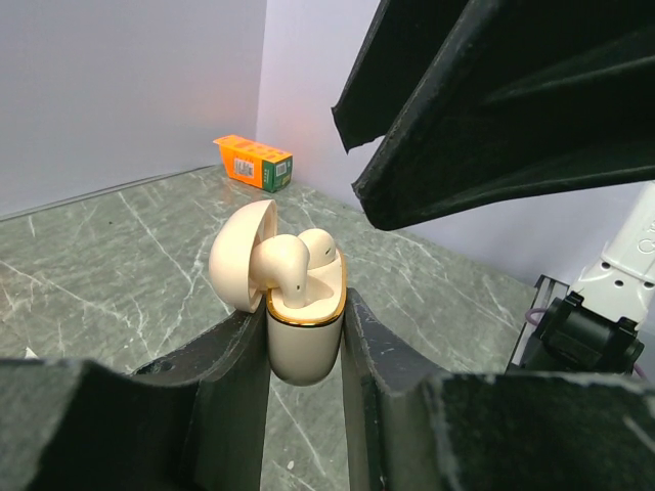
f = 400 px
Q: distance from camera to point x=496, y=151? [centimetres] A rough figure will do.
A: 8 cm
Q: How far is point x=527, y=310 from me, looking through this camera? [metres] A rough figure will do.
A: 0.63 m
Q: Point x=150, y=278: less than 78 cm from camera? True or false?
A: true
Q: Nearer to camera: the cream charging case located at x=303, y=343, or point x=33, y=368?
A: point x=33, y=368
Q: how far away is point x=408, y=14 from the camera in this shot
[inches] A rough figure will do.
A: 4 in
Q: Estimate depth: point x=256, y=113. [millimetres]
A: 969 mm
